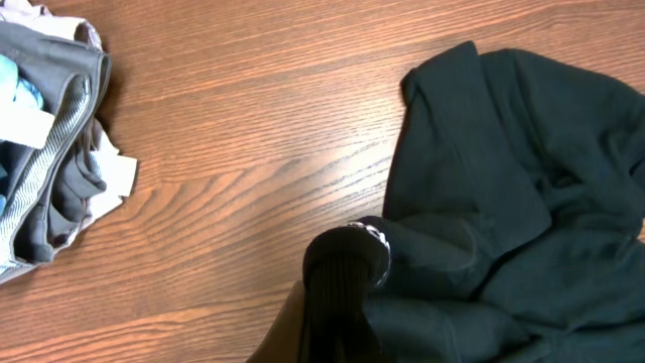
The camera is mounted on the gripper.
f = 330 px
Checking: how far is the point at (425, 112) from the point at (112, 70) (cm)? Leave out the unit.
32.2

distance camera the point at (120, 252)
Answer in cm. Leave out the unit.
32.3

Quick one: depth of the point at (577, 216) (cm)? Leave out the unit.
29.4

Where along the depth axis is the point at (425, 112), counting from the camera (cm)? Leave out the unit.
31.8

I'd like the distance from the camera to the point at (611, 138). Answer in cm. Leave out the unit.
31.0

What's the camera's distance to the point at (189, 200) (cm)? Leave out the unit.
32.8

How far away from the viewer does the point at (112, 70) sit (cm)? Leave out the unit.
33.6

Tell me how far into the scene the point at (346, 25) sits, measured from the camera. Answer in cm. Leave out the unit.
34.3

